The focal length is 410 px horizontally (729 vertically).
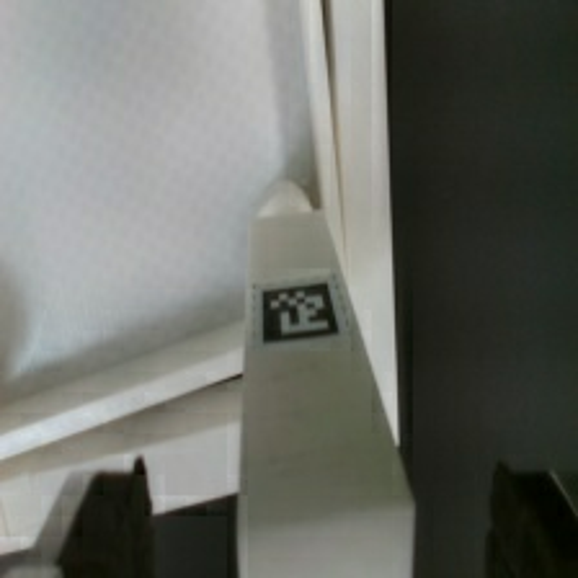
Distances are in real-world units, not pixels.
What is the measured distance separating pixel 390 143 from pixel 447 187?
33 millimetres

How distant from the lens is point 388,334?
0.188 metres

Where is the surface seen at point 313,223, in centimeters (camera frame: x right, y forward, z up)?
(0.8, 16.3, 1.4)

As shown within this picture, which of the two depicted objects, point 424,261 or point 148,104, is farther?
point 424,261

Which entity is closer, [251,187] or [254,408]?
[254,408]

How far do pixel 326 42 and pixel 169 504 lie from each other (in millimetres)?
140

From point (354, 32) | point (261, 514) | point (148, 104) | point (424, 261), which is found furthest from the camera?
point (424, 261)

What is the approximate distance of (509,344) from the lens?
0.222 metres

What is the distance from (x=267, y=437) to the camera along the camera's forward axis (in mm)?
84

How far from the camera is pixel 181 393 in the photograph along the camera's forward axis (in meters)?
0.189

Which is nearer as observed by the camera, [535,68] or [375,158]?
[375,158]

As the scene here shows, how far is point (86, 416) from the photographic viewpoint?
0.618 ft

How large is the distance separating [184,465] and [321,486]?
133 mm

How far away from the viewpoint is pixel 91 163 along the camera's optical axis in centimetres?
19.5

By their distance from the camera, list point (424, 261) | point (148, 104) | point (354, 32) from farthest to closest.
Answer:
point (424, 261)
point (148, 104)
point (354, 32)

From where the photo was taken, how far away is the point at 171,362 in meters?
0.197

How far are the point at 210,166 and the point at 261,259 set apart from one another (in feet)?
0.224

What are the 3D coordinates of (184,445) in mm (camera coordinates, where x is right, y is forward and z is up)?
(-51, 191, -42)

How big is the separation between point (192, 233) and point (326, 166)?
0.071m

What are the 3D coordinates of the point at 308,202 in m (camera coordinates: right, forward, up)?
(0.007, 0.198, 0.022)

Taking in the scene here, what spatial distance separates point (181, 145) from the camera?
19.6cm

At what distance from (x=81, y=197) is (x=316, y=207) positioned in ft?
0.372

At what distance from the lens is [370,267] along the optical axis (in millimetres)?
183
